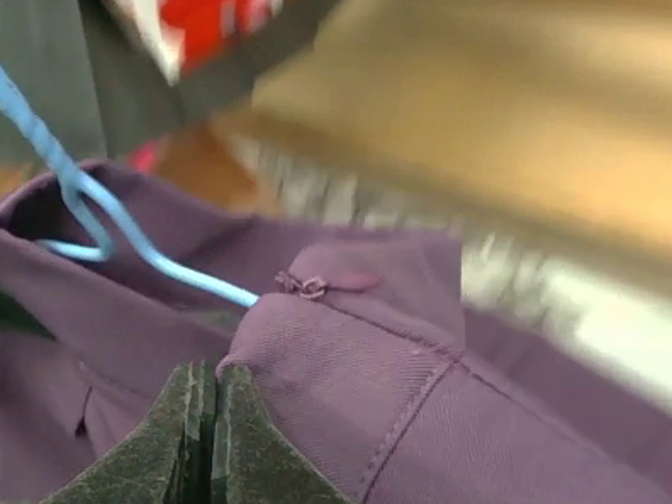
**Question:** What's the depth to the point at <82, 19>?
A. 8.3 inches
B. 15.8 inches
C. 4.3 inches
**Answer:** B

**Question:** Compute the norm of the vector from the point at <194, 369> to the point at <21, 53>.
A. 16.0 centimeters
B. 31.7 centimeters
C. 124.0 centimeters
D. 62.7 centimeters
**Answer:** B

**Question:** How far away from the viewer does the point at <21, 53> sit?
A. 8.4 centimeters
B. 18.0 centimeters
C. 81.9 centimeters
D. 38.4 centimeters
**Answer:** D

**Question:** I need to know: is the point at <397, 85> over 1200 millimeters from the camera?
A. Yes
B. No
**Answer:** B

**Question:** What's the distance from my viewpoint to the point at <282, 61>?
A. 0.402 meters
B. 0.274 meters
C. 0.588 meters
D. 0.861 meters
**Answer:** C

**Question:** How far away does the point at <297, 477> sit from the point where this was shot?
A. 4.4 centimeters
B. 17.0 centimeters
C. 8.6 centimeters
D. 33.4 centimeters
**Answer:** C

